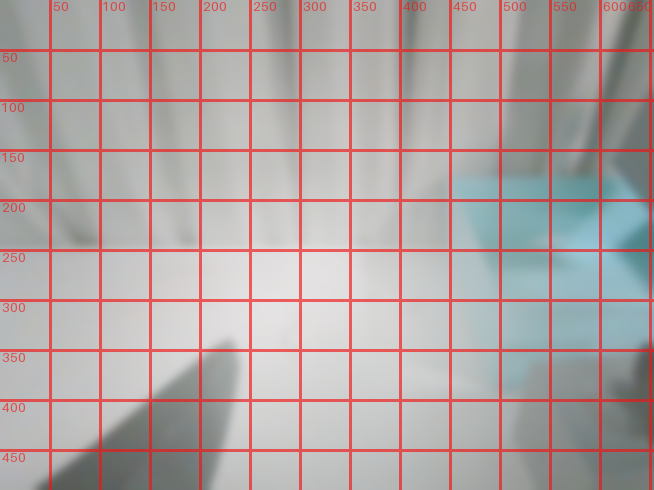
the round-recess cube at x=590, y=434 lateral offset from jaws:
right: 12 centimetres
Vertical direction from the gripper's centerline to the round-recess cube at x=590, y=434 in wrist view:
down
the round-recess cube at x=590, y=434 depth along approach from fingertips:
12 centimetres
